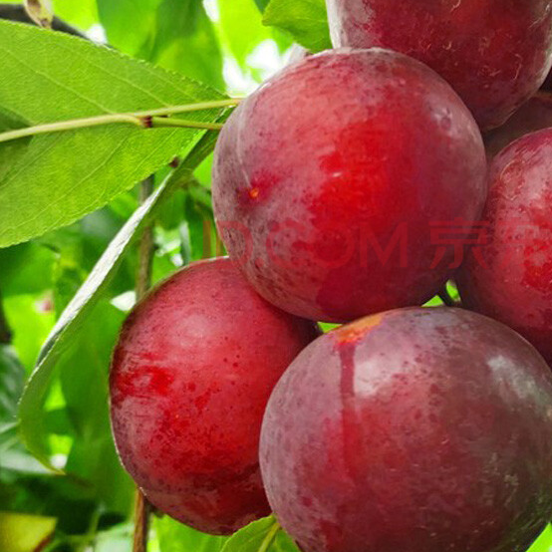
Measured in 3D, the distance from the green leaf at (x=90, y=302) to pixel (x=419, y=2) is three inches.
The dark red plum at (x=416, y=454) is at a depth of nine inches.
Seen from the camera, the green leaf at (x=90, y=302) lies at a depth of eleven inches.
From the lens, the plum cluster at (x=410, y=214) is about ten inches away.
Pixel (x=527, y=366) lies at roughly nine inches from the camera.
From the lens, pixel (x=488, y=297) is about ten inches away.
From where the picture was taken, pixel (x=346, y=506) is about nine inches away.
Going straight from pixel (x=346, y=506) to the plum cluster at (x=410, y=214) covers two inches.
